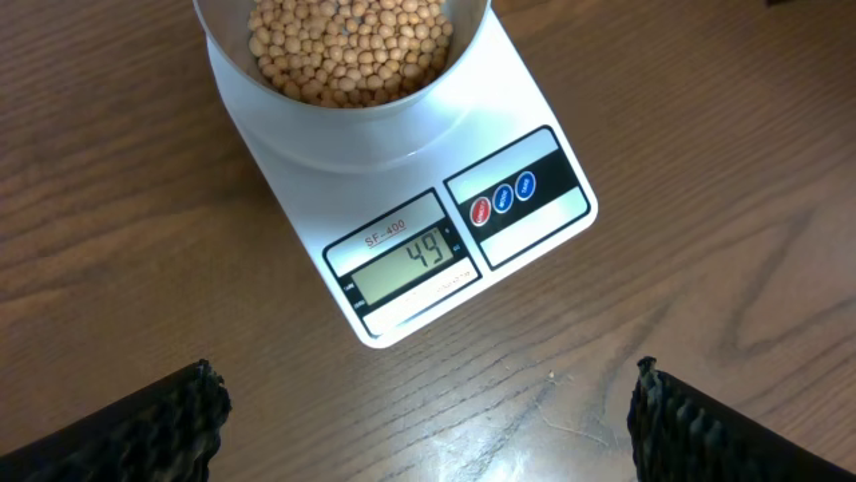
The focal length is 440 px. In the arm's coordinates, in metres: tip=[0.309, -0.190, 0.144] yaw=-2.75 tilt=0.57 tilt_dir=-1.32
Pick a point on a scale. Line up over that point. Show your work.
Scale: at (442, 209)
Where the gripper would land: (405, 334)
Offset right in the picture ≈ 0.018 m
Offset up in the picture ≈ 0.066 m
Picture right, in the arm's axes = (cos(yaw), sin(yaw)) = (cos(-2.75), sin(-2.75)) = (-0.924, -0.382)
Picture up, in the arm's axes = (-sin(yaw), cos(yaw)) = (0.382, -0.924)
Move = offset right × picture right + offset up × picture up = 0.018 × (-0.924, -0.382) + 0.066 × (0.382, -0.924) = (0.009, -0.068) m
Goal = tip + move = (0.309, -0.190) + (0.009, -0.068) = (0.318, -0.258) m
Length of the move = √(0.009² + (-0.068)²) = 0.069 m
Lined up before the move (within 0.02 m)? 0.069 ≥ 0.02, so no
